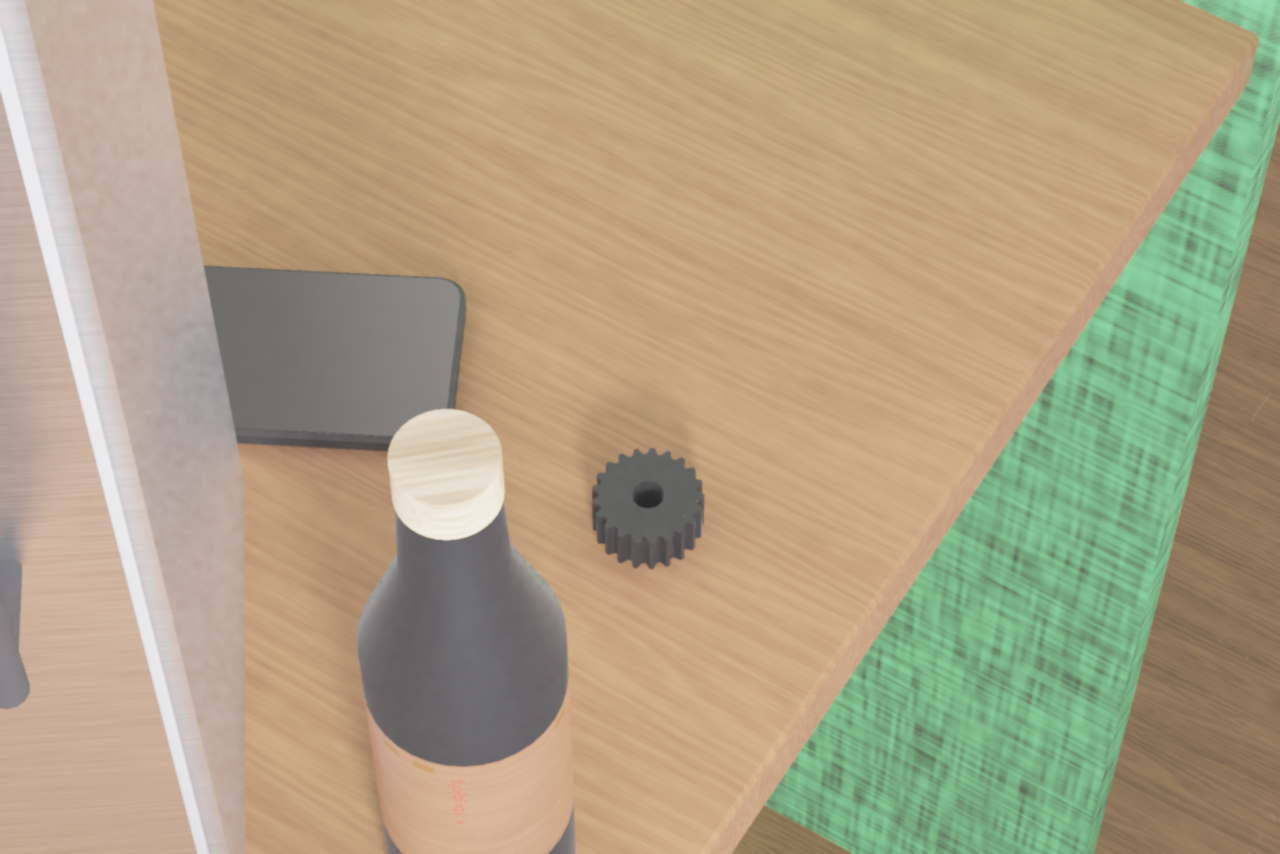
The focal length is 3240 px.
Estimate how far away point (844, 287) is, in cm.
116.6
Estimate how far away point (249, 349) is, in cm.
114.1
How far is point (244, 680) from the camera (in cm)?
107.5
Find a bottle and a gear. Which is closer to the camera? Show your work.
Bottle: at (464, 660), depth ≈ 89.5 cm
Gear: at (648, 508), depth ≈ 111.3 cm
Compare the depths: 89.5 < 111.3
Answer: bottle
